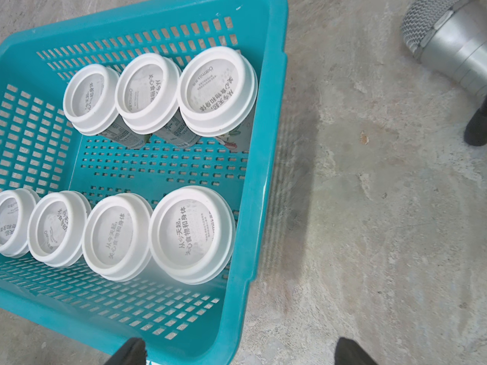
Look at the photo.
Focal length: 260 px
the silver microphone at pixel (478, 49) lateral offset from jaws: right by 18 centimetres
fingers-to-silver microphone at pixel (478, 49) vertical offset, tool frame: up by 10 centimetres
